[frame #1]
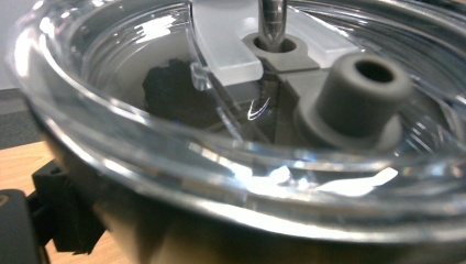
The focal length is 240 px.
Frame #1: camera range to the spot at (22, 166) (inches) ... 13.8
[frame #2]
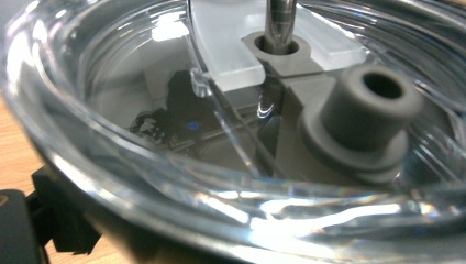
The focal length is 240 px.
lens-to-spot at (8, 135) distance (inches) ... 9.2
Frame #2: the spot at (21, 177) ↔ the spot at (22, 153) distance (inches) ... 1.2
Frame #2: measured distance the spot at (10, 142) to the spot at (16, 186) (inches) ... 2.3
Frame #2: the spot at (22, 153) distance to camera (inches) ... 8.6
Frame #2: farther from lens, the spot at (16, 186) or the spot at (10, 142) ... spot at (10, 142)
